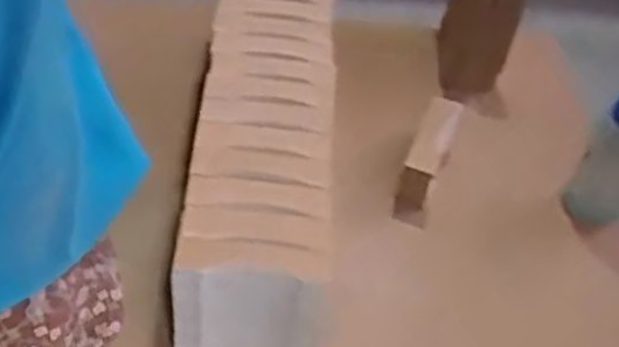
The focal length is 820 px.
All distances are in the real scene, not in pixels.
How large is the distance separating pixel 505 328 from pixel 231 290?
24.07 inches

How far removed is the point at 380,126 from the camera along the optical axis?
5.976ft

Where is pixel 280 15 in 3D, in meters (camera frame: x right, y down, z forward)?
(-0.048, -0.266, 1.376)

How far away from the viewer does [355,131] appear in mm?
1896

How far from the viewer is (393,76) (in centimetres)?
188.8

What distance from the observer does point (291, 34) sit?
1.351m

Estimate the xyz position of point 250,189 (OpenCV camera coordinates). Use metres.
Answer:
(-0.080, 0.022, 1.100)

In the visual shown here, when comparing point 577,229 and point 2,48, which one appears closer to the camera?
point 2,48

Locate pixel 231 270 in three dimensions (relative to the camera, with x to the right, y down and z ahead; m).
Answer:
(-0.101, 0.125, 1.057)

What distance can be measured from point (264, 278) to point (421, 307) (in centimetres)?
59.5

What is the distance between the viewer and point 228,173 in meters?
1.122

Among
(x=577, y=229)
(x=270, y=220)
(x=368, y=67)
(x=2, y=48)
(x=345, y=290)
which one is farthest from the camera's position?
(x=368, y=67)

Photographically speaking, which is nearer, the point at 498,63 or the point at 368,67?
the point at 498,63

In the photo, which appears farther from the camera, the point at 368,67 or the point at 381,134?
the point at 368,67

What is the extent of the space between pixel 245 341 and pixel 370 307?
0.577 m

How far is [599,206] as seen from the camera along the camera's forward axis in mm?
1455

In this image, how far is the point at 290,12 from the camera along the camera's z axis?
4.585 ft

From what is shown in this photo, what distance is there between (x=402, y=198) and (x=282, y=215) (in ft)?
1.217

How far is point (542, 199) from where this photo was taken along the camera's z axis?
1592 millimetres

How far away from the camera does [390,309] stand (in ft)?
5.290

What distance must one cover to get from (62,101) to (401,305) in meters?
1.364

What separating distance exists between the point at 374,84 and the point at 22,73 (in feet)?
5.666

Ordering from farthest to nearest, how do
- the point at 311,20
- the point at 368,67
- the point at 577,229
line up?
the point at 368,67 > the point at 577,229 > the point at 311,20
